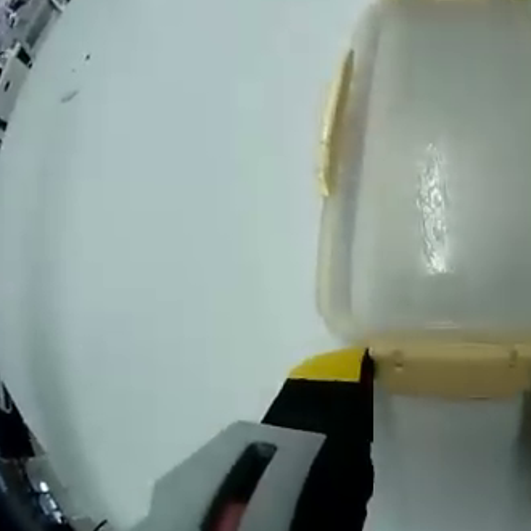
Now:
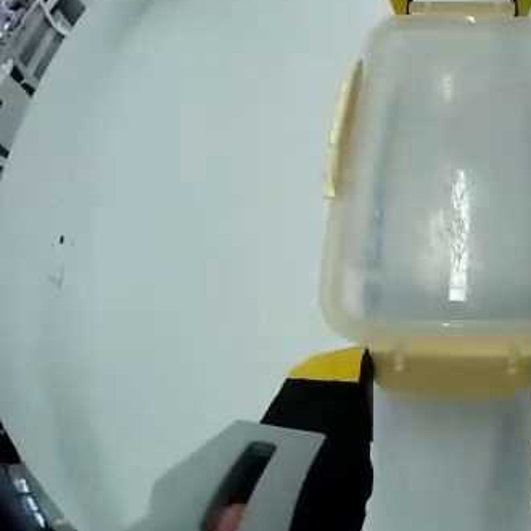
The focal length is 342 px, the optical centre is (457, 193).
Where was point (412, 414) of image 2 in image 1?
[432, 15]
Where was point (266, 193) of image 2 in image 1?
out of view
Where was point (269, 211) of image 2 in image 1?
out of view
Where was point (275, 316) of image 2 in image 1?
out of view
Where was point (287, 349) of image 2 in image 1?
out of view
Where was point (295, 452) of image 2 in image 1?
on the gripper
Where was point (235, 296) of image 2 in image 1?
out of view
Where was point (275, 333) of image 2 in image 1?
out of view
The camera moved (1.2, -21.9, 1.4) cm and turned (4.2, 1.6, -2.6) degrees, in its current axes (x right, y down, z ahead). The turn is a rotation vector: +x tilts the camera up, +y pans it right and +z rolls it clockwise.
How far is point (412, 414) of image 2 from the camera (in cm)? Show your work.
In image 1: (432, 15)
Lens distortion: too large to triangulate
Depth by eye ≈ 16.9 cm
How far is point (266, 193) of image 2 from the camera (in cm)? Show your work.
In image 1: out of view, so can't triangulate
Depth by eye ≈ 21.5 cm
